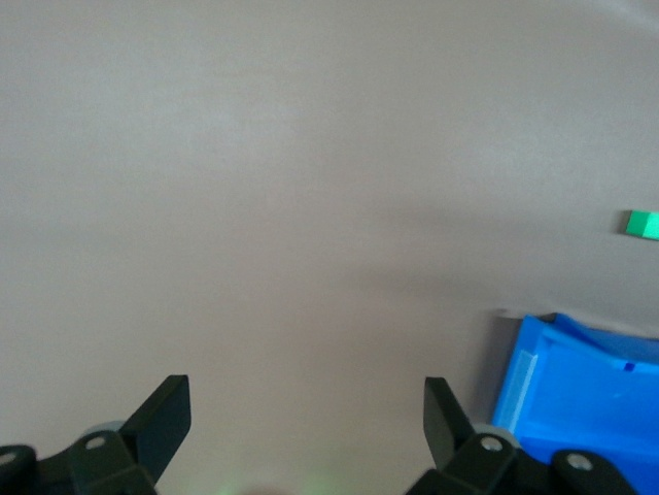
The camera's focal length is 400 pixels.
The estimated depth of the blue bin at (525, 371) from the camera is 57.4 centimeters.
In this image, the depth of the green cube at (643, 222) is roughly 56.3 centimeters.
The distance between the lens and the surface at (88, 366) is 63.8 centimeters.
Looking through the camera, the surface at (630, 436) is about 66.1 centimeters away.
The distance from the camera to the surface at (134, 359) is 63.5 centimeters.
